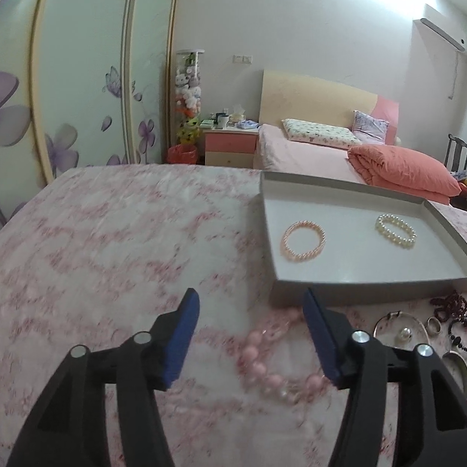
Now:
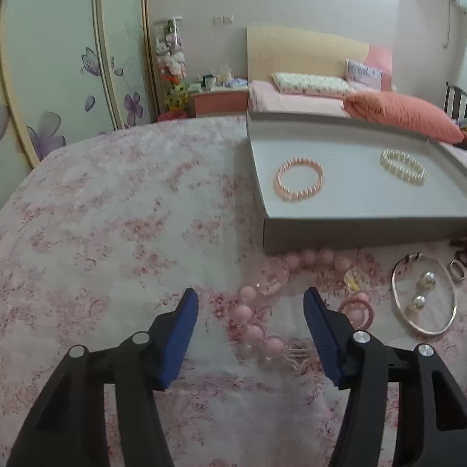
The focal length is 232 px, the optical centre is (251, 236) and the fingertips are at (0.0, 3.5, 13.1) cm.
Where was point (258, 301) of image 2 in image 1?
[263, 344]
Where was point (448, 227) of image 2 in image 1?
[430, 287]
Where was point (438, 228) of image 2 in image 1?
[421, 289]
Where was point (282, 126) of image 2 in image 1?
[291, 188]
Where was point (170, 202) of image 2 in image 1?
[188, 250]
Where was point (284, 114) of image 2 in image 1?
[293, 176]
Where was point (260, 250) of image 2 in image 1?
[267, 303]
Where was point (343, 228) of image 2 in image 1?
[337, 291]
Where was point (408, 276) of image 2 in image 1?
[388, 330]
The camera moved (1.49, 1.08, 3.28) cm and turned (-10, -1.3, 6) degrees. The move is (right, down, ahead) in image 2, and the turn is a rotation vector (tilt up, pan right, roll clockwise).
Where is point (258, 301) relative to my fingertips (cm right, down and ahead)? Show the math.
Same point in image 1: (263, 344)
Lens distortion: too large to triangulate
Depth ≈ 13.8 cm
Right of the camera = (x − centre x) × depth / focal length = (258 − 251) × 13.8 / 232 = 0.4 cm
Down from the camera = (y − centre y) × depth / focal length = (301 − 236) × 13.8 / 232 = 3.9 cm
From the fingertips = (right, down, depth) − fingertips = (0.4, 3.9, 13.8) − (0.0, 3.5, 13.1) = (0.4, 0.4, 0.7) cm
Is that point where the fingertips would close? maybe
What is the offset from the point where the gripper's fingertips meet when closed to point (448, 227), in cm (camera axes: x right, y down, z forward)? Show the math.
Same point in image 1: (430, 287)
Lens distortion: too large to triangulate
Depth ≈ 15.2 cm
Right of the camera ≈ 17.7 cm
Down from the camera ≈ -0.8 cm
From the fingertips = (right, down, depth) − fingertips = (17.7, -0.8, 15.2) − (0.0, 3.5, 13.1) = (17.7, -4.3, 2.1) cm
Is that point where the fingertips would close? no
